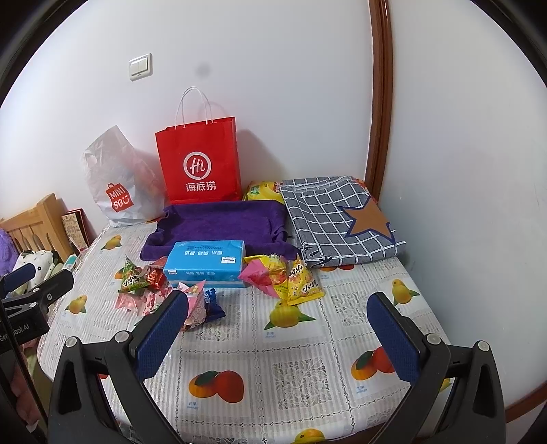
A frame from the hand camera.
What distance is point <133, 155> from the camera at?

It's about 48.5 cm away.

Distance of point <249, 186> relative to point <181, 198>?

About 21.9 cm.

Give me the range from the camera to the yellow bag located at <262, 191>.

Somewhere near 63.4 cm.

Where in the image do you see a purple fabric tray, and how far from the camera (in cm)?

<222, 222>, 57.6 cm

Does the photo show a blue packet? Reply YES or NO.

YES

